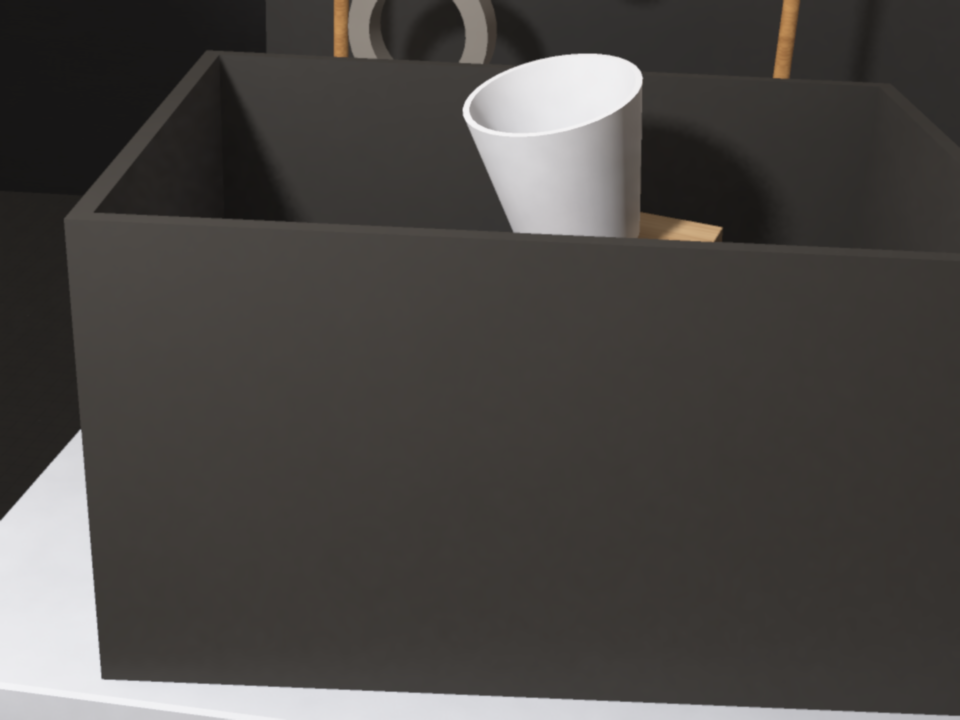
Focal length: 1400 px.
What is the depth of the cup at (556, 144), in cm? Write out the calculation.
Actual size ≈ 8.0 cm
Edges: (476, 143), (640, 146)
Size in pixels = sqrt((640 - 476)^2 + (146 - 143)^2) = 164 px
Depth = focal length * actual size / size in pixels = 1400 * 8.0 / 164 = 68.3 cm
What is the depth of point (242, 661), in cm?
63.1
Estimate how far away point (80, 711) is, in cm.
62.9
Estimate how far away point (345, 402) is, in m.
0.576
